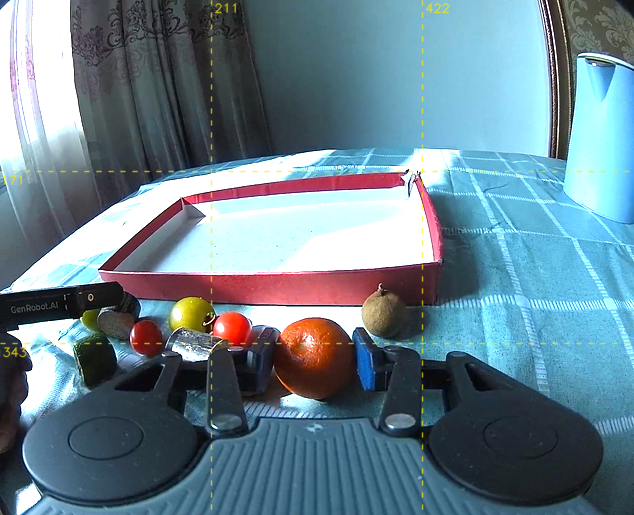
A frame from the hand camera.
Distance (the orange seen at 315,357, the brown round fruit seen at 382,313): 67 mm
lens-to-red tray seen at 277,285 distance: 211 mm
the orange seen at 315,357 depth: 119 mm
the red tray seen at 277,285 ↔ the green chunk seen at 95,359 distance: 146 mm
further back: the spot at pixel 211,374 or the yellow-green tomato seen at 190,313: the yellow-green tomato seen at 190,313
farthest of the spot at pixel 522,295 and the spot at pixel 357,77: the spot at pixel 357,77
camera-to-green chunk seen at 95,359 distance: 158 mm
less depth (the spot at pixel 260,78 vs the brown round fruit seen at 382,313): the brown round fruit seen at 382,313
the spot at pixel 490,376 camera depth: 70 mm
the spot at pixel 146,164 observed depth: 909 mm
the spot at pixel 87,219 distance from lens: 781 mm
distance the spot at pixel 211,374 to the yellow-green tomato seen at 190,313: 124 mm
